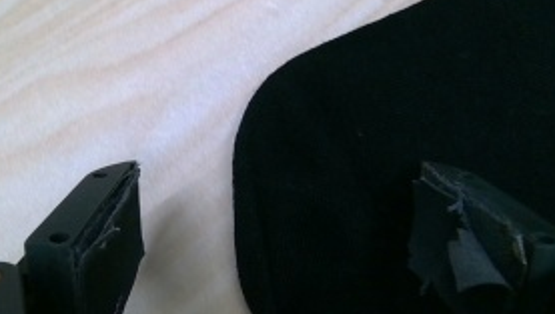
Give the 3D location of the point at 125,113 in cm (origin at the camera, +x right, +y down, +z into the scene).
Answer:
(-4.3, -1.2, 11.8)

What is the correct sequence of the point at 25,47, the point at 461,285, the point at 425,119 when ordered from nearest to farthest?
the point at 461,285
the point at 425,119
the point at 25,47

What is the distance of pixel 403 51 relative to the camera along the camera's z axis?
109mm

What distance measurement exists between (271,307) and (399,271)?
0.091 feet

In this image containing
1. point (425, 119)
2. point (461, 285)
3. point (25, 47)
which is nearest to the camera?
point (461, 285)

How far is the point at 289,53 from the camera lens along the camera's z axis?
12.5 centimetres

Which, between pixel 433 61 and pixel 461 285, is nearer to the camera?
pixel 461 285

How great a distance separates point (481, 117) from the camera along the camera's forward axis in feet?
0.339

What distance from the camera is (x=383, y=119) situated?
0.333 ft

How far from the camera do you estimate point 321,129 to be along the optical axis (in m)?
0.100

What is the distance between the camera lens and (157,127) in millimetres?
117

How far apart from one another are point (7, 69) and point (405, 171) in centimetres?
11.4

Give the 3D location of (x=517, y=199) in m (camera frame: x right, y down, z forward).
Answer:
(0.052, 0.009, 0.099)

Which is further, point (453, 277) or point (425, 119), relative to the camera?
point (425, 119)

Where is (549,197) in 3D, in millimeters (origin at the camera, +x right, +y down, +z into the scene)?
(59, 9, 100)

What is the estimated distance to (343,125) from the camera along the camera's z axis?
101mm

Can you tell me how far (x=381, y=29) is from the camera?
12.7 centimetres

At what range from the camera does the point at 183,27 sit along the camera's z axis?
0.126 meters

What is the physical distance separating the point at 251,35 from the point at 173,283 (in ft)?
0.237

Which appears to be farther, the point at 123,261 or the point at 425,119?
the point at 425,119

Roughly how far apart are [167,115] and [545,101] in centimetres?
9.2

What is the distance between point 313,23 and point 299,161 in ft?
0.163
